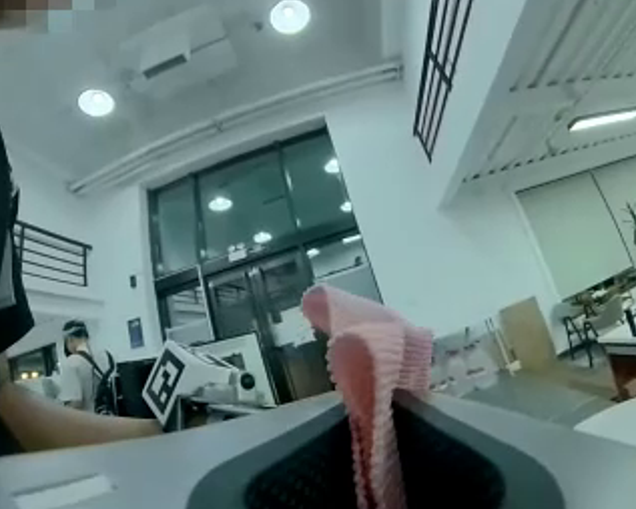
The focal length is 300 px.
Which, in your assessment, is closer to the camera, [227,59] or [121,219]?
[227,59]

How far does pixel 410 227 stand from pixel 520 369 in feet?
8.35

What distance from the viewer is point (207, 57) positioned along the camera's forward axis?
404.2cm

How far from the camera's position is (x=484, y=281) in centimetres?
382.2

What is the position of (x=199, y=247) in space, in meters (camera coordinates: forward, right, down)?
(5.063, -1.974, -0.107)

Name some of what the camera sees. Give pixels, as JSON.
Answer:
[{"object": "cloth", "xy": [368, 409]}]

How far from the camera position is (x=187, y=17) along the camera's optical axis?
347.2 centimetres

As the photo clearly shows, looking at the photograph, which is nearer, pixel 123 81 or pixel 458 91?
pixel 458 91

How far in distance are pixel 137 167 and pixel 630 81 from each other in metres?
7.62

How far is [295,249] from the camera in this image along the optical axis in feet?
15.59

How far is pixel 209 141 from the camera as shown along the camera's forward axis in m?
5.08

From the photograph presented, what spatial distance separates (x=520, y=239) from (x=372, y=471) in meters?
4.80

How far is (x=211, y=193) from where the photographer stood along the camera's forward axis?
208.18 inches

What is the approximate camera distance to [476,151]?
2797mm

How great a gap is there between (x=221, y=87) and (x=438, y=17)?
363.2 cm

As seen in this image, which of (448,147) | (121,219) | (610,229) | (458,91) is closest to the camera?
(458,91)

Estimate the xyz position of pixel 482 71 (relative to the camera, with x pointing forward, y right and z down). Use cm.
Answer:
(182.2, 118.2, -139.1)

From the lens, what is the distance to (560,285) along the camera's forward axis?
363.2 cm
